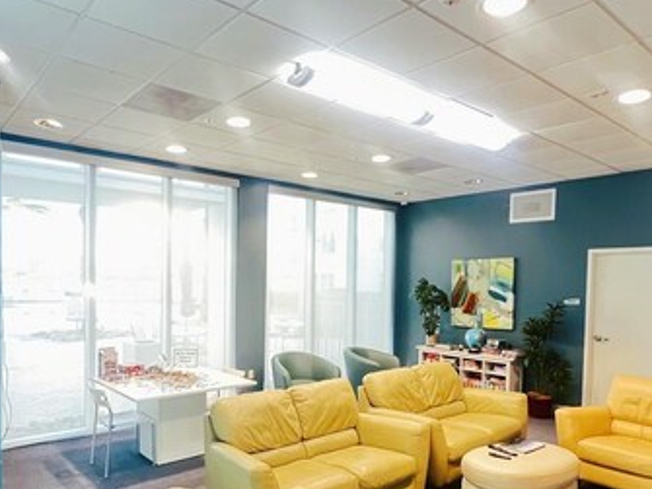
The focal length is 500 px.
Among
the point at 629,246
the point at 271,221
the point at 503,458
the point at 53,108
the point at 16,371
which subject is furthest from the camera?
the point at 271,221

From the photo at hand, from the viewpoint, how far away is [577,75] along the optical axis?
3.14m

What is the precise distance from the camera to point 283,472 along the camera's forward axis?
114 inches

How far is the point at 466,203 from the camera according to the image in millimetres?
7112

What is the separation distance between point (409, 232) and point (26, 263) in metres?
5.16

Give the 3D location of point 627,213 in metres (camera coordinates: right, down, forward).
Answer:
(3.23, -0.29, 5.61)

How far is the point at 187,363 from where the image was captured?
509 centimetres

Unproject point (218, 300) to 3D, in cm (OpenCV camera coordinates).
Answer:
(-129, 71, 593)

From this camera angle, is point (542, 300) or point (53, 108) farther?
point (542, 300)

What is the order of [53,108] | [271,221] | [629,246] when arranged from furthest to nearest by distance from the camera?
[271,221], [629,246], [53,108]

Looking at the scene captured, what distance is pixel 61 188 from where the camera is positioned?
4.91 metres

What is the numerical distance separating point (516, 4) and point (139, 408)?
3.85m

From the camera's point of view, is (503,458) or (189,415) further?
(189,415)

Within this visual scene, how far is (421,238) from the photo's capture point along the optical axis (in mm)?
7609

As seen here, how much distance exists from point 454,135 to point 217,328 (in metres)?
3.41

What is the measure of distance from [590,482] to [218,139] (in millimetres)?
4059

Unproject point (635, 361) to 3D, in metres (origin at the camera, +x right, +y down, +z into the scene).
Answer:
(3.33, 1.29, 5.43)

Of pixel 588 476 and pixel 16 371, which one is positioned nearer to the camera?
pixel 588 476

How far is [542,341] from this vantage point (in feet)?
19.8

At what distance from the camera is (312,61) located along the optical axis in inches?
119

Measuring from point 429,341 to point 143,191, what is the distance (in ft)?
14.1

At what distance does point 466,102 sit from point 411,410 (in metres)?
2.36

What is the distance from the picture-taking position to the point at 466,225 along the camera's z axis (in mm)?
7076
